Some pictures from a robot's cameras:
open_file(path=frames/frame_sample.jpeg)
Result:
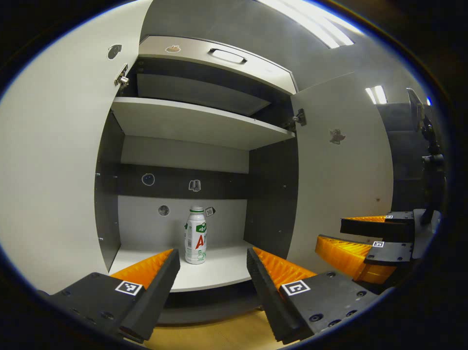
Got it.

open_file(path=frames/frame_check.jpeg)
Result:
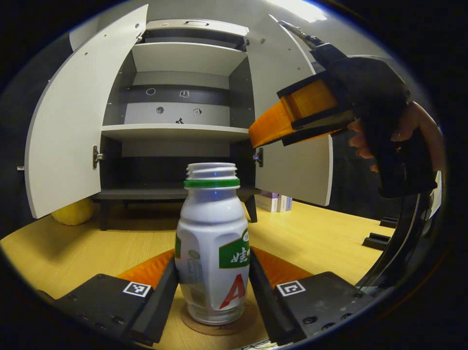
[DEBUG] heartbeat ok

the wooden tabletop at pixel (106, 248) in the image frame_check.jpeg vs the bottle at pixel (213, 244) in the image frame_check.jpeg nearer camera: The bottle.
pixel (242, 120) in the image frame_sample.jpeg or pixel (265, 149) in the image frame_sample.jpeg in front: Pixel (242, 120) in the image frame_sample.jpeg.
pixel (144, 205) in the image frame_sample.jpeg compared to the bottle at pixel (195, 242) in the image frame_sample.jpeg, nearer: The bottle at pixel (195, 242) in the image frame_sample.jpeg.
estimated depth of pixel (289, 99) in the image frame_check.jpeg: 106 millimeters.
